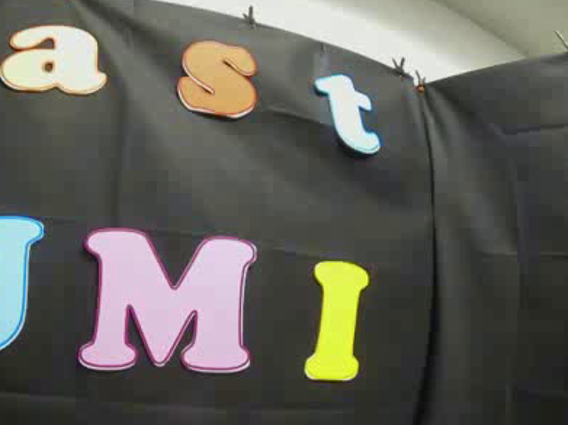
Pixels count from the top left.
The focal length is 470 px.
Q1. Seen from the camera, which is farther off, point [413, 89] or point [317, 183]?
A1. Point [413, 89].

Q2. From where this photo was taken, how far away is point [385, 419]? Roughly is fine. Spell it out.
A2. One thousand thirty millimetres.

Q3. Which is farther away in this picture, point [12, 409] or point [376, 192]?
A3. Point [376, 192].

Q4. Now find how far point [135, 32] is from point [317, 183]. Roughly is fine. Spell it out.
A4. Five hundred eighty-nine millimetres.

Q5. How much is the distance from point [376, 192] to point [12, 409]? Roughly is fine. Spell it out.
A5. One thousand nine millimetres.

